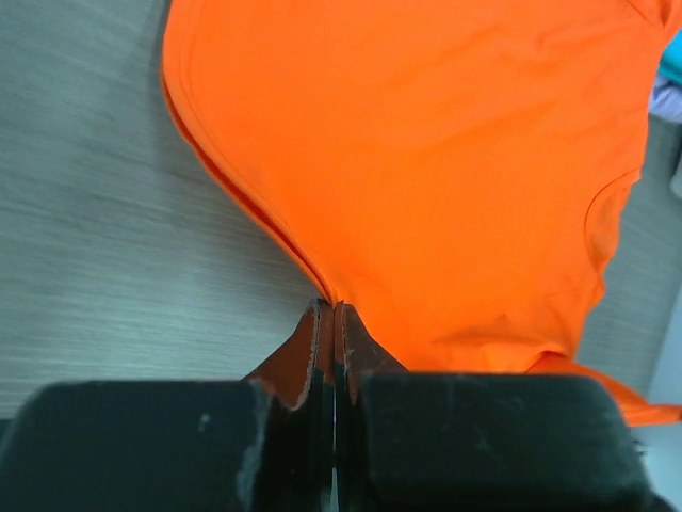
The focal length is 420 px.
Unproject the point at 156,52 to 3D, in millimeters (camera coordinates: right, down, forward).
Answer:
(-108, -119, 240)

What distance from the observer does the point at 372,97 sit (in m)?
0.31

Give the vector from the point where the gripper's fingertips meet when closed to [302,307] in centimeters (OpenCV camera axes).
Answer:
(-2.7, 1.9, 17.0)

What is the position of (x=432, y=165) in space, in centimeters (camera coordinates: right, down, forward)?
(7.6, -7.8, 35.3)

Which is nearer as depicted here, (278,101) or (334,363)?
(334,363)

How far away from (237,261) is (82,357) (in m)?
0.11

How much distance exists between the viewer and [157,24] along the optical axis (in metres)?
0.24

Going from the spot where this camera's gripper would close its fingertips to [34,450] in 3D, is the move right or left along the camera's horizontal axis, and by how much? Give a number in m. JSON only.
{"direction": "left", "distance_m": 0.019}

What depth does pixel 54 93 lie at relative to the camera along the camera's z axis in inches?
8.63

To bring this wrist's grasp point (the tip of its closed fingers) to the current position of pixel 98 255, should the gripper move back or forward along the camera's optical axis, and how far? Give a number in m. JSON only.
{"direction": "forward", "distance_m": 0.093}

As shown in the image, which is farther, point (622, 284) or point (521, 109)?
point (622, 284)

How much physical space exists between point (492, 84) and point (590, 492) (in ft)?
1.32

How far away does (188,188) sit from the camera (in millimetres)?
262

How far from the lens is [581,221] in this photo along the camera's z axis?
0.47 metres

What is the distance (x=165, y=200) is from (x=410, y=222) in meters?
0.19

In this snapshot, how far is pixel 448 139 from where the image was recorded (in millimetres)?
357

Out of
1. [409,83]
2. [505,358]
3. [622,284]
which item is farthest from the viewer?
[622,284]

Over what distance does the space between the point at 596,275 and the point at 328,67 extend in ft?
1.33

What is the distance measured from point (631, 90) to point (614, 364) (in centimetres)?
39.0

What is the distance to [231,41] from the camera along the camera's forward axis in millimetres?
257

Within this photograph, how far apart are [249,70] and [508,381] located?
0.27 metres

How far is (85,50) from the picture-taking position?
0.22 m

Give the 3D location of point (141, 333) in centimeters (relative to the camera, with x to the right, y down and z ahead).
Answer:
(-12.6, 4.7, 26.2)

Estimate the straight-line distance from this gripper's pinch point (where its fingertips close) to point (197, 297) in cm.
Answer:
15.7

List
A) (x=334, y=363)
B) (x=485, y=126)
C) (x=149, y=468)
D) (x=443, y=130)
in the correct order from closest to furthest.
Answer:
1. (x=149, y=468)
2. (x=334, y=363)
3. (x=443, y=130)
4. (x=485, y=126)

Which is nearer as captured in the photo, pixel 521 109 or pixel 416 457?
pixel 416 457

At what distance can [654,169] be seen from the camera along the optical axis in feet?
1.91
